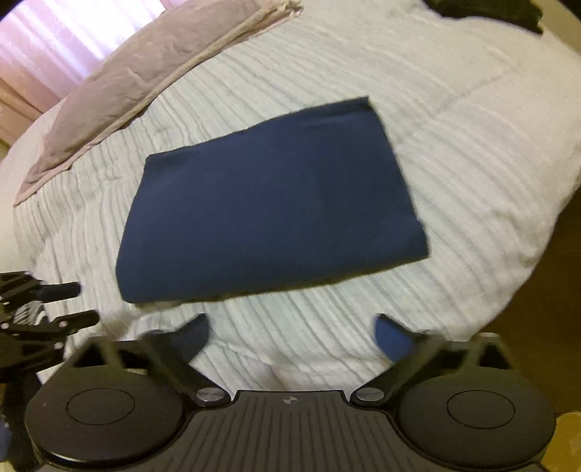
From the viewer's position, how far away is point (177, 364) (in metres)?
0.071

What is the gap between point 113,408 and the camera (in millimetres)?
45

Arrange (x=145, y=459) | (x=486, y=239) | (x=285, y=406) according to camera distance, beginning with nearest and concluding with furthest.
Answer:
(x=145, y=459), (x=285, y=406), (x=486, y=239)

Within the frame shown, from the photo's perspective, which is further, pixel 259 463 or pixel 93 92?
pixel 93 92

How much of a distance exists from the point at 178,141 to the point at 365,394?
424 mm

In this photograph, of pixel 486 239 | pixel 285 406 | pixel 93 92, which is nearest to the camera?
pixel 285 406

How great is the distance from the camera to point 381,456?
0.126 ft

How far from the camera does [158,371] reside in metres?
0.066

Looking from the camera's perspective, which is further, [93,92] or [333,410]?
[93,92]

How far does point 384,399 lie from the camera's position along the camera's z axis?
0.183ft

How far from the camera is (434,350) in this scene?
75 millimetres

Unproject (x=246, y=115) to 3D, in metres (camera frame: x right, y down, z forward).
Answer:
(-0.058, -0.197, 0.351)

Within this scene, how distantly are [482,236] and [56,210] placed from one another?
0.690 meters

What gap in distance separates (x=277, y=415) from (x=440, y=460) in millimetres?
36

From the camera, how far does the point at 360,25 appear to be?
0.357 meters

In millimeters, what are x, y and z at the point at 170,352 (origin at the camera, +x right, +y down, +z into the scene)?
(-38, 32, 78)

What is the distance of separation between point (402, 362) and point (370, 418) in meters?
0.027

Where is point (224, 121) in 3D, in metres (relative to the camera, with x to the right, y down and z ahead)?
(-0.093, -0.194, 0.359)

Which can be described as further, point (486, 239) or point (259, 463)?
point (486, 239)

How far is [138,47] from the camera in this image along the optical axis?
38.8 centimetres

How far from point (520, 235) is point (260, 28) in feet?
1.930

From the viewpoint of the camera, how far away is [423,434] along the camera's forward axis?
41 millimetres
